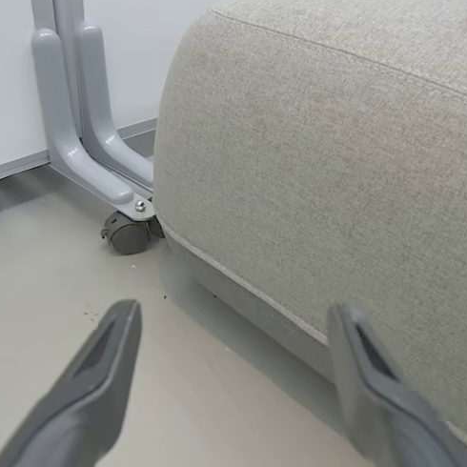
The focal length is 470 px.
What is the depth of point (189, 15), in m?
0.731
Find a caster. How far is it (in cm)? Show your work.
Pixel: (129, 233)
Edges: (103, 226), (149, 244)
Size in the image = √((149 − 103)² + (244 − 226)²) = 49 px
Actual size ≈ 6.4 cm
Depth = focal length × actual size ÷ size in the image = 470 × 6.4 ÷ 49 = 61.4 cm
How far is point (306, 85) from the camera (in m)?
0.330
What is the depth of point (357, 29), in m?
0.325
